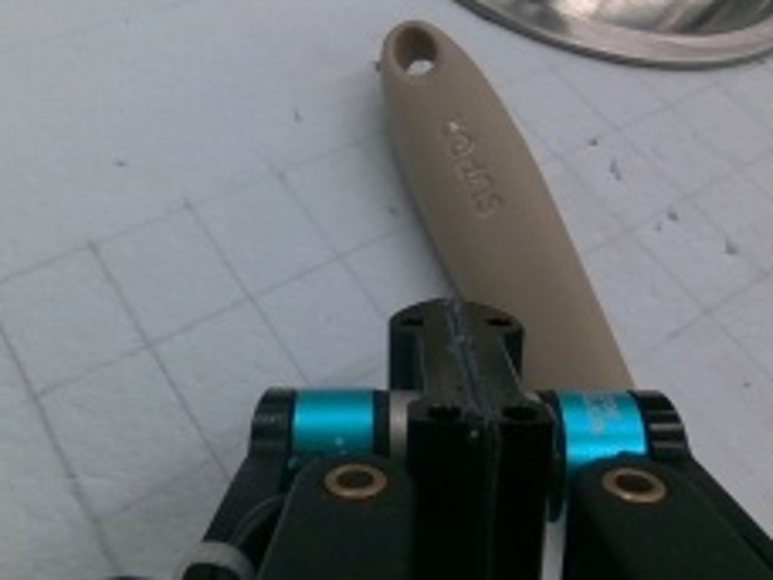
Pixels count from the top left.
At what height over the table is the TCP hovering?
0.6 inches.
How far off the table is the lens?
4.5 inches.
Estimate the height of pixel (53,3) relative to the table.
0.0 inches.
